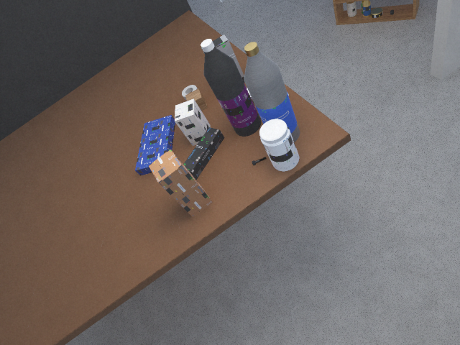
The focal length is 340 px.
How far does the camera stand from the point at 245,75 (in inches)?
31.55

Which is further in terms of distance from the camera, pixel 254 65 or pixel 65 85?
pixel 65 85

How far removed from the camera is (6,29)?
4.545 ft

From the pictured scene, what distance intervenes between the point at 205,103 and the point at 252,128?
25.7 cm

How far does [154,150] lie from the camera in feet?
3.652

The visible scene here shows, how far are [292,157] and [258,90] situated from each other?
196mm

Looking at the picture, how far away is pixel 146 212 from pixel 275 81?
0.539 meters

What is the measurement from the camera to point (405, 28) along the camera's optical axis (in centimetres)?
238.1

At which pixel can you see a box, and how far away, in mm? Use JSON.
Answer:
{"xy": [203, 152], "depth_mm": 1010}

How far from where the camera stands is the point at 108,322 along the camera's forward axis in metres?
1.956

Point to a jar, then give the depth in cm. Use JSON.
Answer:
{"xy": [279, 144], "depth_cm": 81.6}

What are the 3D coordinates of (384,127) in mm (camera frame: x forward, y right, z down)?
(1990, 916, -266)

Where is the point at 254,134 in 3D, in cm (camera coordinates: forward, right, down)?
(102.9, 7.4, -11.5)

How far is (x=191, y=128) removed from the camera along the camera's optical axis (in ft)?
3.408

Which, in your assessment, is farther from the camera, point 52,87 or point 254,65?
point 52,87

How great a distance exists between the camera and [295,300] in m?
1.633

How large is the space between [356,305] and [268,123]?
1103 millimetres

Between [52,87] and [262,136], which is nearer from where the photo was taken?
[262,136]

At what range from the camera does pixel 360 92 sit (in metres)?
2.210
